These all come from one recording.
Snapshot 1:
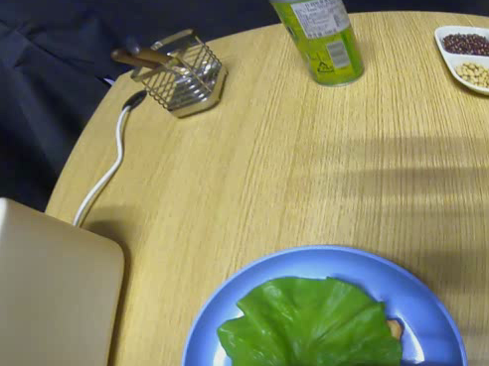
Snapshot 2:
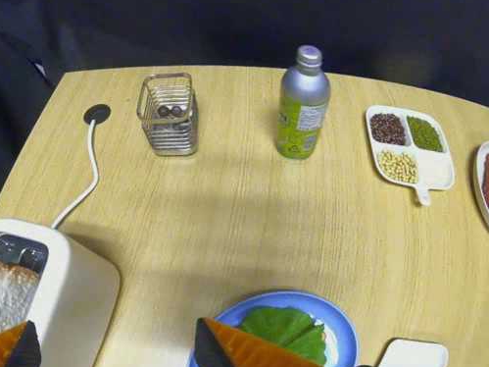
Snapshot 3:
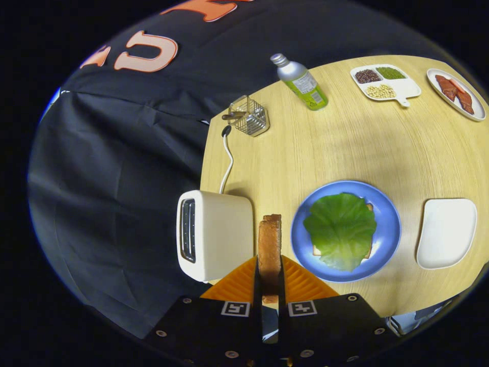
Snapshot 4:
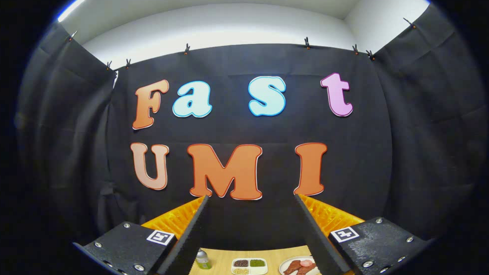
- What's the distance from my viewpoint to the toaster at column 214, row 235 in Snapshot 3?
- about 31.2 centimetres
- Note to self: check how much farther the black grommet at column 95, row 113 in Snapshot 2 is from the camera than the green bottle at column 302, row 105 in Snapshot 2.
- about 17.9 centimetres
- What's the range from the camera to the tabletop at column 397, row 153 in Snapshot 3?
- about 20.5 centimetres
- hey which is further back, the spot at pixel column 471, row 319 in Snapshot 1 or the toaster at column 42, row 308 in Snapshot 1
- the toaster at column 42, row 308 in Snapshot 1
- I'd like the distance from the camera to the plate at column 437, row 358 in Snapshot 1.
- about 14.2 centimetres
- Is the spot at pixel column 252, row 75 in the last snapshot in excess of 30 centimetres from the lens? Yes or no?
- yes
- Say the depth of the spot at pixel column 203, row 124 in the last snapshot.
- about 80.3 centimetres
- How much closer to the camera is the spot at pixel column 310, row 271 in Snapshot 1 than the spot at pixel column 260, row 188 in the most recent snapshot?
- 49.0 centimetres
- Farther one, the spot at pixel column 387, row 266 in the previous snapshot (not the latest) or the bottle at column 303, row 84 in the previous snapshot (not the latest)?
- the bottle at column 303, row 84 in the previous snapshot (not the latest)
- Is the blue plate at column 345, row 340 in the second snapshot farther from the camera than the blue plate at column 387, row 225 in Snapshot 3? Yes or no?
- yes
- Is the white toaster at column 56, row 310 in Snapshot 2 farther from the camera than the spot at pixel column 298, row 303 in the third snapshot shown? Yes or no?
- yes
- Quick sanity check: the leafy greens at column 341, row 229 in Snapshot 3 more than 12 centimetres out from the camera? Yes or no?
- yes
